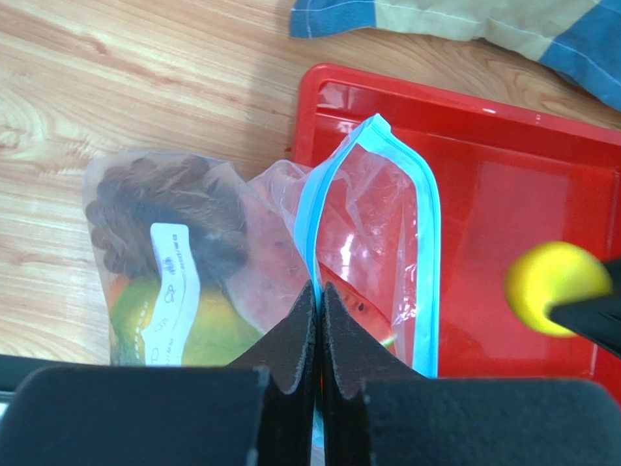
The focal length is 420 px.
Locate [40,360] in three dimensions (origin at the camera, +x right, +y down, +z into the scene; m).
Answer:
(-0.221, 0.104, 0.349)

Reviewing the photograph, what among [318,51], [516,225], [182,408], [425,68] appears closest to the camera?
[182,408]

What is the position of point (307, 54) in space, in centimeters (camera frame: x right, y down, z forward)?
(-0.3, -16.5, 39.3)

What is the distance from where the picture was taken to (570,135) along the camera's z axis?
38.8 cm

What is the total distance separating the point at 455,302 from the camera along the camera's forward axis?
0.448m

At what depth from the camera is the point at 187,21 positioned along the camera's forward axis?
1.193ft

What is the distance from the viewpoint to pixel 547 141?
0.413m

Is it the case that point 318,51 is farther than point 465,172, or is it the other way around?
point 465,172

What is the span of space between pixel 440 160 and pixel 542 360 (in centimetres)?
26.8

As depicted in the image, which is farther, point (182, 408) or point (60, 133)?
point (60, 133)

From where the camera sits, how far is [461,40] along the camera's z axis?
1.293ft

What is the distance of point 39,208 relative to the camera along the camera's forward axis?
34.1 centimetres

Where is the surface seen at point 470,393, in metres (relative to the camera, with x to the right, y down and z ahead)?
(0.012, 0.012, 0.032)

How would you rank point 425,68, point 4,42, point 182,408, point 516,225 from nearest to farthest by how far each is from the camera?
point 182,408
point 4,42
point 425,68
point 516,225

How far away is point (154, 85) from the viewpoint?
359 mm

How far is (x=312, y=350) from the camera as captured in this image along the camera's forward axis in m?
0.088

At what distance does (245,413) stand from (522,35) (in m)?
0.466

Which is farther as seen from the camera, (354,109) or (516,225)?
(516,225)

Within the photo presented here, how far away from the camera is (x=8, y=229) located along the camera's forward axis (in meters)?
0.336

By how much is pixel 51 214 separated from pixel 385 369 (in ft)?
1.141

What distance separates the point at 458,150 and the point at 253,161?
8.42 inches

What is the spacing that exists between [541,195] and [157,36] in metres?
0.426
